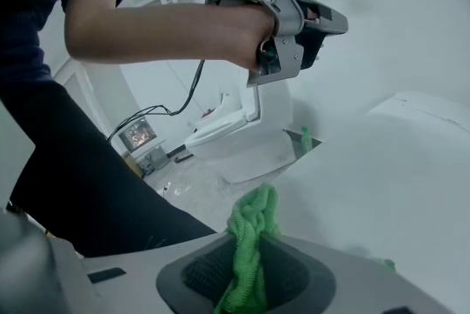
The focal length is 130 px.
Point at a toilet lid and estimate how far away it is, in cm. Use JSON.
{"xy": [226, 124], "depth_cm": 82.8}
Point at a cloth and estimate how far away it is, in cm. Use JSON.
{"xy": [251, 217], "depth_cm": 10.7}
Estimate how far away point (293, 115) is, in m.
1.116
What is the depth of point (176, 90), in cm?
206.7
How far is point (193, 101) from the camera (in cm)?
217.4
